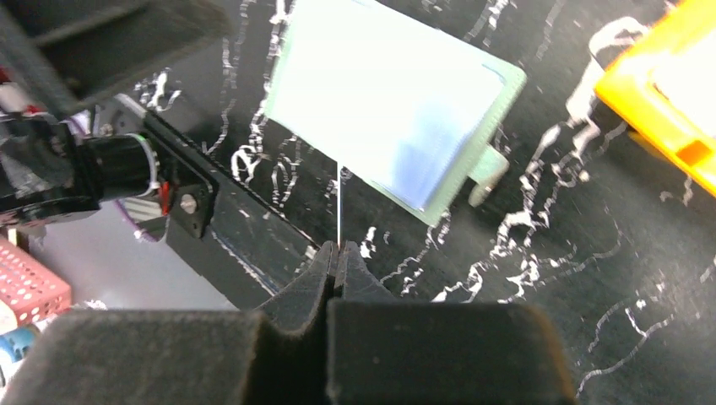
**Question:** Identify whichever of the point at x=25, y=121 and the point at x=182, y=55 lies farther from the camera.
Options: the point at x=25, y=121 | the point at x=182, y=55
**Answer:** the point at x=25, y=121

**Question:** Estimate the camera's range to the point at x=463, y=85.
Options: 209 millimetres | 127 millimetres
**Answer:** 209 millimetres

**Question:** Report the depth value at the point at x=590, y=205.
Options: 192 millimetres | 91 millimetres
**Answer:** 192 millimetres

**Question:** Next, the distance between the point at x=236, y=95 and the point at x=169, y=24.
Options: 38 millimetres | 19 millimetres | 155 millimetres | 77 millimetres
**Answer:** 155 millimetres

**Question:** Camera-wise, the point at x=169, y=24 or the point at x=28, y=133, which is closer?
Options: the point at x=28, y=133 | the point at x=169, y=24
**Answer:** the point at x=169, y=24

